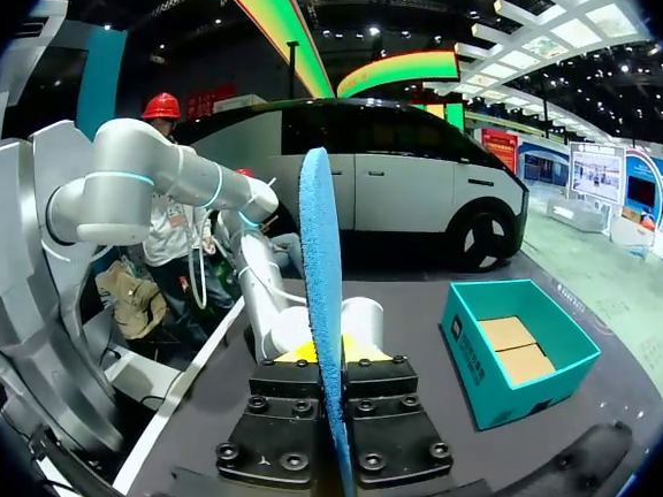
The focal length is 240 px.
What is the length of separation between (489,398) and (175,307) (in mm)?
1549

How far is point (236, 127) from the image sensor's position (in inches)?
93.18

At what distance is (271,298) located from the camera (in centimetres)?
48.2

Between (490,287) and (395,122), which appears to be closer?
(490,287)

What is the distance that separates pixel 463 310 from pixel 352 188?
81.70 inches

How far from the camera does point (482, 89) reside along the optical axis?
4.74 metres

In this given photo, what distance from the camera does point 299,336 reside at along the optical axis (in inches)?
14.41

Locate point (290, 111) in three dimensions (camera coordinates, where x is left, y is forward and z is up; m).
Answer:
(0.437, 2.283, 1.462)

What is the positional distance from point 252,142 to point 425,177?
6.165ft

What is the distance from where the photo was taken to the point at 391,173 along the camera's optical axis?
2322 mm

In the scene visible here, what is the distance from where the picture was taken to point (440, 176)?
2267 mm

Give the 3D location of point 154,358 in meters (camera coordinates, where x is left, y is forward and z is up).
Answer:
(1.289, 1.301, -0.801)

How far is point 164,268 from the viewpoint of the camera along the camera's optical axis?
1.16m

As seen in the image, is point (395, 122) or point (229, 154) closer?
point (395, 122)

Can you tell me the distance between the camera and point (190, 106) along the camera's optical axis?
15.610 feet

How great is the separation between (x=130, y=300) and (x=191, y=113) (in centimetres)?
560.5

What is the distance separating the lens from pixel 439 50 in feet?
14.30

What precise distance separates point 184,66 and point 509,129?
908.1cm

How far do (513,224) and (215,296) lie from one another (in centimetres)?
311.6

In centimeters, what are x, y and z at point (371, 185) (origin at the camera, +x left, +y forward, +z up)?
(-40.0, 239.3, 63.4)

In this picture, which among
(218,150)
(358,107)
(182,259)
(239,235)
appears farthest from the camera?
(218,150)

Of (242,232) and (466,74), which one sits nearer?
(242,232)

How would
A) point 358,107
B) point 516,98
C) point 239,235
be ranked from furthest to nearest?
point 516,98 > point 358,107 > point 239,235
